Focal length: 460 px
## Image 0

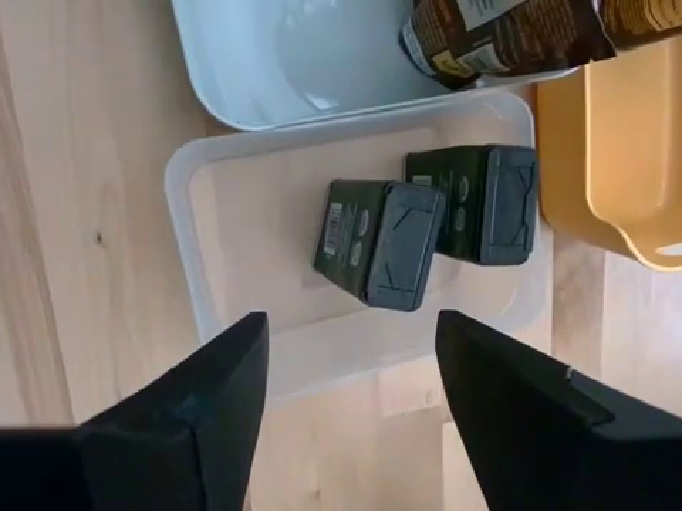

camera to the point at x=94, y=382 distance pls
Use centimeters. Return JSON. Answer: {"estimate_cm": 25.5}
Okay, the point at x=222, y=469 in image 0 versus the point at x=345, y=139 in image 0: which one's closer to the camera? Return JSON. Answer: {"estimate": "point at x=222, y=469 in image 0"}
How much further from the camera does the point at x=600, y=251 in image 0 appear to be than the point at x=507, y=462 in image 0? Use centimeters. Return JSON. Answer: {"estimate_cm": 28.1}
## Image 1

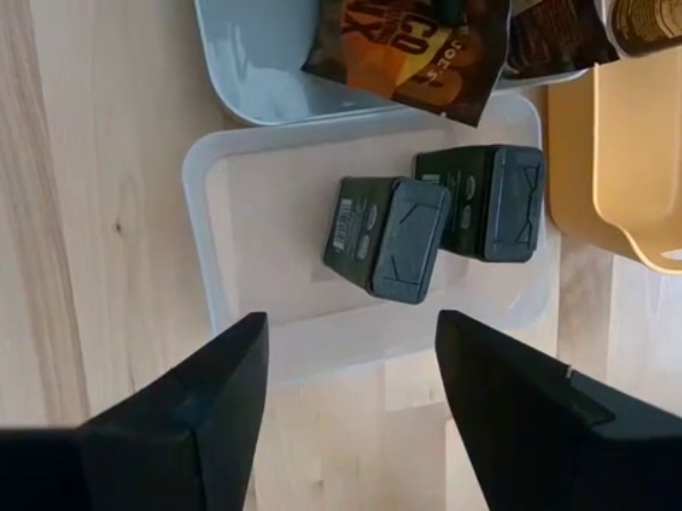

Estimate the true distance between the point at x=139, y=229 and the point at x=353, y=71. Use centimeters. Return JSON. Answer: {"estimate_cm": 14.8}
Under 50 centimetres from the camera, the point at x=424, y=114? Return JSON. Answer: {"estimate": true}
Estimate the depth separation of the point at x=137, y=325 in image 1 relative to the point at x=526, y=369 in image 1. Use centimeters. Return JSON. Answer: {"estimate_cm": 19.2}
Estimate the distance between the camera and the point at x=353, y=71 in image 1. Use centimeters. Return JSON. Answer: {"estimate_cm": 23.7}
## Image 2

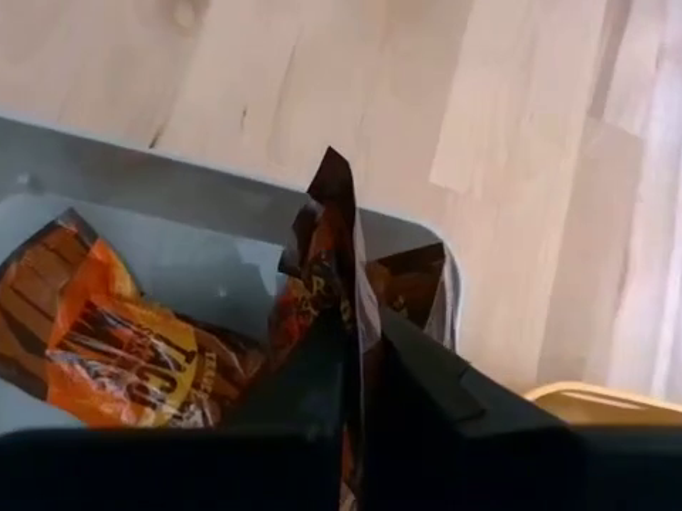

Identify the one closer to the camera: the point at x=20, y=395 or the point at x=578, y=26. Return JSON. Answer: {"estimate": "point at x=20, y=395"}
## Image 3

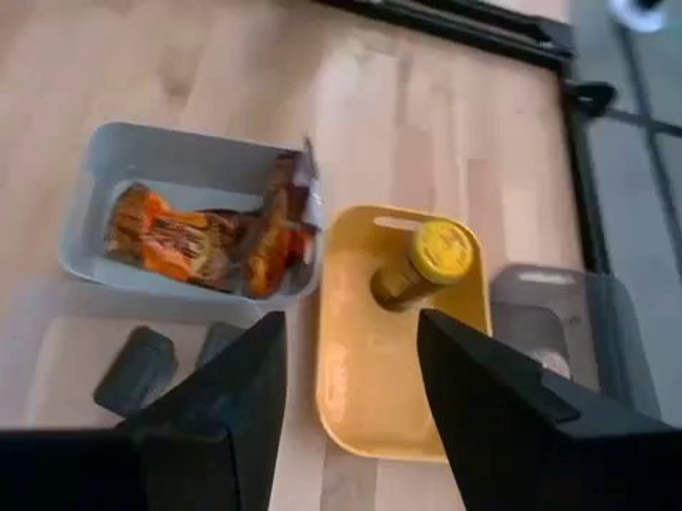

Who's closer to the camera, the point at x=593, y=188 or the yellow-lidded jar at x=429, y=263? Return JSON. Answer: {"estimate": "yellow-lidded jar at x=429, y=263"}
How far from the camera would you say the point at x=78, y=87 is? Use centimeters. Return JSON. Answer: {"estimate_cm": 45.8}
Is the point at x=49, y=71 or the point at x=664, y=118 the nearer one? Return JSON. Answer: {"estimate": "point at x=49, y=71"}
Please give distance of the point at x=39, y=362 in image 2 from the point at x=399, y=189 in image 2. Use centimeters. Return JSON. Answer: {"estimate_cm": 19.2}
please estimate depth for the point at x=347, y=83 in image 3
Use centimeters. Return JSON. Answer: {"estimate_cm": 56.3}
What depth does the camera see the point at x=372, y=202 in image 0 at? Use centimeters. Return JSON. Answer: {"estimate_cm": 21.7}
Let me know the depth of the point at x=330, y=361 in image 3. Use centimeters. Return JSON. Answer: {"estimate_cm": 42.4}
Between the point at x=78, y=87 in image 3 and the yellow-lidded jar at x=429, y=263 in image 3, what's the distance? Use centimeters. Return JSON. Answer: {"estimate_cm": 39.8}
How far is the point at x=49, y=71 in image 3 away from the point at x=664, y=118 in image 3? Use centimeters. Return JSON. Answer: {"estimate_cm": 259.9}
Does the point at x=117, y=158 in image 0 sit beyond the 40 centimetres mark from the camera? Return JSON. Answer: {"estimate": false}
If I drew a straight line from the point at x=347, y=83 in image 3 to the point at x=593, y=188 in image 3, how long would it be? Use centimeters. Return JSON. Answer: {"estimate_cm": 33.5}
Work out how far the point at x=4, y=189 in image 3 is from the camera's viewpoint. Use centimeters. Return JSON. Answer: {"estimate_cm": 39.9}
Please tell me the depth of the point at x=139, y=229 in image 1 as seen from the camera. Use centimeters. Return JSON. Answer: {"estimate_cm": 26.0}
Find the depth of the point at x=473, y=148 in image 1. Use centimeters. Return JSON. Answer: {"estimate_cm": 24.4}
